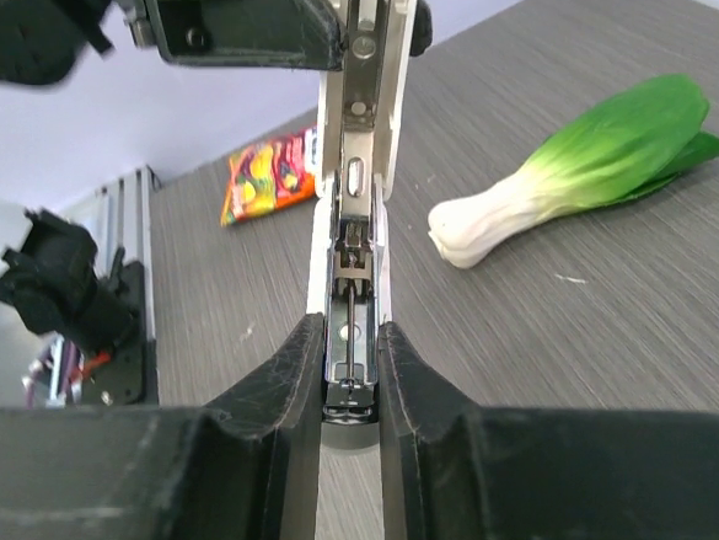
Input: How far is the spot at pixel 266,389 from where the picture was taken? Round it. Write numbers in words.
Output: Nine centimetres
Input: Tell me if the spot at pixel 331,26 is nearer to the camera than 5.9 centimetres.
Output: No
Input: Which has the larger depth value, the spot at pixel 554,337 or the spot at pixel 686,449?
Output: The spot at pixel 554,337
